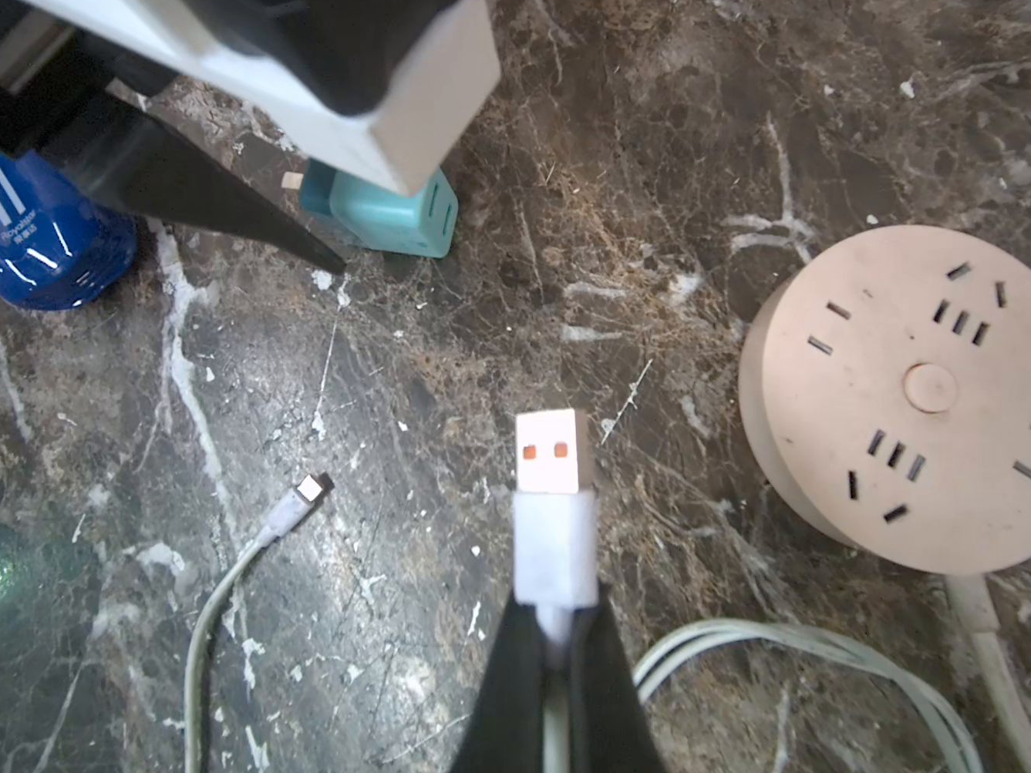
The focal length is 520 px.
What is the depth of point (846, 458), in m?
0.16
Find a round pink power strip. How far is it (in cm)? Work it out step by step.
Pixel: (924, 401)
Edges: (869, 550), (985, 243)
Size in pixels = √((985 − 869)² + (550 − 243)²) = 328 px
Real size ≈ 9.9 cm
Distance = focal length × real size / size in pixels = 520 × 9.9 / 328 = 15.7 cm
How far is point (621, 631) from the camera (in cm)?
17.9
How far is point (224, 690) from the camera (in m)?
0.19
